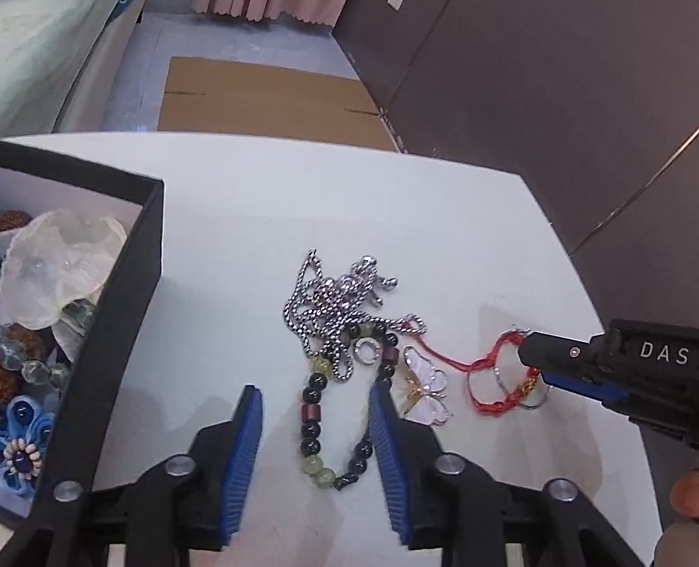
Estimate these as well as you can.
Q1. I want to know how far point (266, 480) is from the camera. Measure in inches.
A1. 5.3 in

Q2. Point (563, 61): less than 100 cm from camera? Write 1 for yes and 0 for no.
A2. 1

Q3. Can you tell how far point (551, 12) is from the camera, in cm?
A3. 58.6 cm

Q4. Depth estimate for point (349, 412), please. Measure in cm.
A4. 16.4 cm

